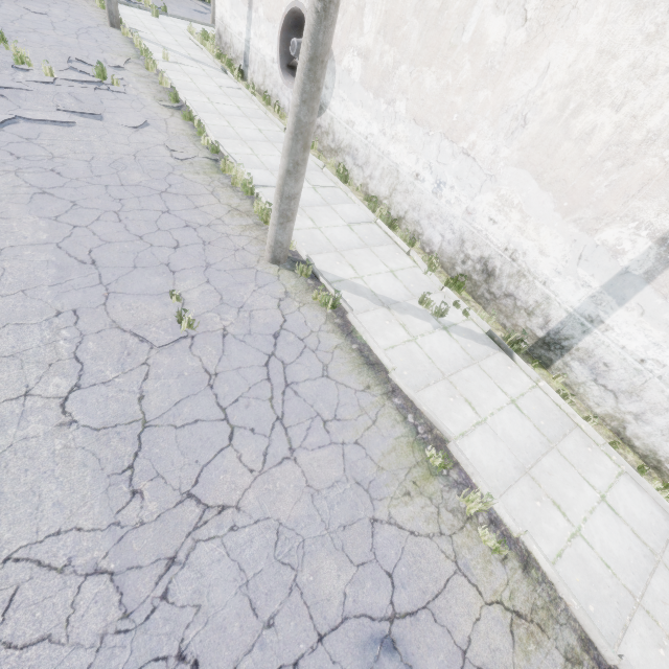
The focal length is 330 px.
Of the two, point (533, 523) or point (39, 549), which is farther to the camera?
point (533, 523)

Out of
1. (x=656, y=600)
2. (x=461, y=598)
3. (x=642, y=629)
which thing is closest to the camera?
(x=461, y=598)

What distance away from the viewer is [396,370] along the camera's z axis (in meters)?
6.22

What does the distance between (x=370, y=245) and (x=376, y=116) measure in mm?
4036

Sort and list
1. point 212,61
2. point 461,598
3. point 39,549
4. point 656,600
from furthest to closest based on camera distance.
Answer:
point 212,61
point 656,600
point 461,598
point 39,549

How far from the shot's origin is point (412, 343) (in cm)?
684

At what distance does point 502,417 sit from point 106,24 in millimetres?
22284

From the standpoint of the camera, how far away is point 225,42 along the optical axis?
1605 centimetres

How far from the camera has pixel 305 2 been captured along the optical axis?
11.0m

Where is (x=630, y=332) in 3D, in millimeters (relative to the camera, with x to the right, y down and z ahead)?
(5464, -29, 6168)

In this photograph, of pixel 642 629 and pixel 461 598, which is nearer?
pixel 461 598

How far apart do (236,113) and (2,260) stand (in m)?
10.1

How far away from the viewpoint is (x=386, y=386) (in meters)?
5.91

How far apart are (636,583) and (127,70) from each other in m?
19.2

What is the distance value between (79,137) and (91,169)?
162 centimetres

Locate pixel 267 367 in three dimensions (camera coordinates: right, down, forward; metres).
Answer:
(-1.10, 0.54, 5.45)

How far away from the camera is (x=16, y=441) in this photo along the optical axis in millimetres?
3824

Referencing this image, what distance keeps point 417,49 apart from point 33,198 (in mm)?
9161

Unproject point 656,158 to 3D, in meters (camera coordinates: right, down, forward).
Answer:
(5.17, -2.83, 5.37)

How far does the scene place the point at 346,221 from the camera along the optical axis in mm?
9391

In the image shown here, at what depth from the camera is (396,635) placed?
3.65 meters

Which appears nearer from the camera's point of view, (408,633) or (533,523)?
(408,633)

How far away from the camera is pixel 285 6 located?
38.8ft
